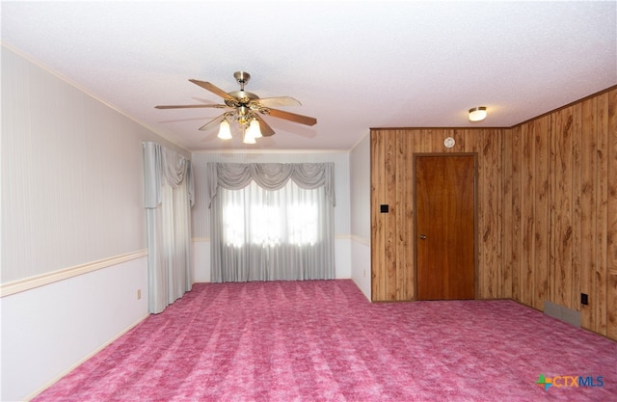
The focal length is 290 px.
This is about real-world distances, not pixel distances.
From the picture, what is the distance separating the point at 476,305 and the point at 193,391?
364 centimetres

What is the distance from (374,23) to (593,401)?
2.93 metres

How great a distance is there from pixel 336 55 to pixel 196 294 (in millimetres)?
4117

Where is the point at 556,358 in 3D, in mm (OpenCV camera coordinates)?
(2195, 1389, 2568)

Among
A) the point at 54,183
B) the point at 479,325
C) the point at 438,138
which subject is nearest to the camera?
the point at 54,183

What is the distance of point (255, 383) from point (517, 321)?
3.06 metres

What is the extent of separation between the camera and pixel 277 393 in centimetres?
211

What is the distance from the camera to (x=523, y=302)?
396cm

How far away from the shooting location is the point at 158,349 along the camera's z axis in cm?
279

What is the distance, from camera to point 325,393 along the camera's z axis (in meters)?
2.11

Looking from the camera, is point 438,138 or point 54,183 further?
point 438,138

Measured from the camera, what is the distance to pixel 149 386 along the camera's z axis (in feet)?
7.27

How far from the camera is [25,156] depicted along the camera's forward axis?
2.05 meters

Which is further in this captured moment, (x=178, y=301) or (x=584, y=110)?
(x=178, y=301)

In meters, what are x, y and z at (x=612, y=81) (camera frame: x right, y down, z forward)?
(2.73, -1.07, 2.61)

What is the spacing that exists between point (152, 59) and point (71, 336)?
7.67 feet

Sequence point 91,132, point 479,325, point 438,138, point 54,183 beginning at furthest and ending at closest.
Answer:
point 438,138 > point 479,325 > point 91,132 > point 54,183

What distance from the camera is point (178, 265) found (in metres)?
4.50

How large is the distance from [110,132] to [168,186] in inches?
47.3

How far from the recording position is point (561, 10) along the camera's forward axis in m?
1.65

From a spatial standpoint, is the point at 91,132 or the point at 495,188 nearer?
the point at 91,132

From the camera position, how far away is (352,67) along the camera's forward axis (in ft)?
7.49

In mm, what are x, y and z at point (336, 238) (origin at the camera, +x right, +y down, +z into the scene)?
(558, 737, 5695)
